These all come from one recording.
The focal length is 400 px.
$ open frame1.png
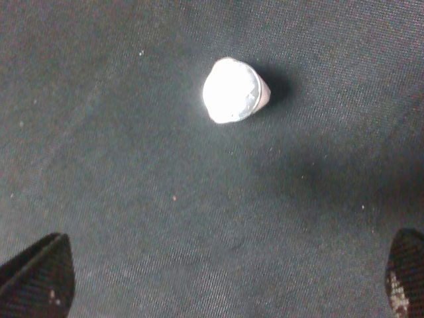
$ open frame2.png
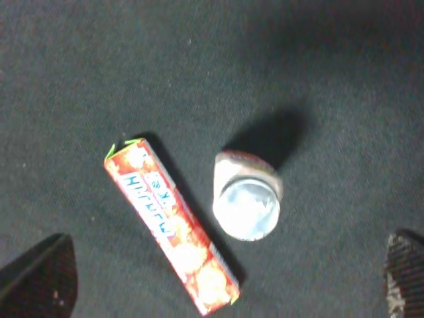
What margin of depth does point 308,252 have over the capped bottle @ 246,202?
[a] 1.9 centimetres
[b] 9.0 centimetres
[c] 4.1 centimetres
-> b
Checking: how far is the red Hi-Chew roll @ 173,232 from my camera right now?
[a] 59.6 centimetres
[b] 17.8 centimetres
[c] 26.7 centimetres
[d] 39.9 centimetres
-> c
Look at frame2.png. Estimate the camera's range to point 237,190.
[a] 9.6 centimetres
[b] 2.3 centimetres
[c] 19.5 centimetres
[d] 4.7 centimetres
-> c
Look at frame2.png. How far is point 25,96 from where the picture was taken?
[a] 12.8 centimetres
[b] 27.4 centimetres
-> b
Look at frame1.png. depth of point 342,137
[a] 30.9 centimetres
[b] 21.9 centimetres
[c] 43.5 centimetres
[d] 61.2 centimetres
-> a
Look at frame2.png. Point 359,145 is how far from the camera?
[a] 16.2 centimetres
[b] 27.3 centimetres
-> b
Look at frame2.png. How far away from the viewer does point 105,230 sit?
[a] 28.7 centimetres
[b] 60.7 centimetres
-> a
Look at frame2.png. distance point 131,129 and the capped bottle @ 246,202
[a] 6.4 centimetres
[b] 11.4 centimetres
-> b
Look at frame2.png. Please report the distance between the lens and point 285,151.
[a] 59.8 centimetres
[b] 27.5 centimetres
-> b
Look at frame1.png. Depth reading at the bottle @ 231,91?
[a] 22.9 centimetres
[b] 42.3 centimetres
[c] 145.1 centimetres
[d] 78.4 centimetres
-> a
